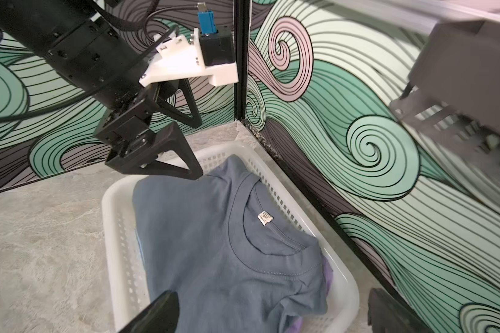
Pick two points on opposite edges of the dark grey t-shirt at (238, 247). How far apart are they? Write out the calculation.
Real size ~ 27.1 cm
Edges: (144, 266), (307, 234)
Apparent size = sqrt((307 - 144)**2 + (266 - 234)**2) = 166 px
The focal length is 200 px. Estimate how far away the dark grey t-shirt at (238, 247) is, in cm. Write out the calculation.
Distance from the camera = focal length * real size / apparent size = 200 * 27.1 / 166 = 32.7 cm
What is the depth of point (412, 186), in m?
0.334
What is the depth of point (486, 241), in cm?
28.1
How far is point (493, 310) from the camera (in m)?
0.302
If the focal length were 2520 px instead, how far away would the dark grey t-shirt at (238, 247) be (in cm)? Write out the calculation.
Distance from the camera = focal length * real size / apparent size = 2520 * 27.1 / 166 = 411.4 cm
